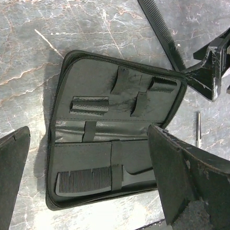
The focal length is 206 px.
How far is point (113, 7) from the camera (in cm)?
29.1
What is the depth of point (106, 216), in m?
0.348
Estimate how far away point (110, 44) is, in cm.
29.8
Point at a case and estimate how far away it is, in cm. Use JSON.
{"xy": [83, 79], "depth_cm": 26.2}
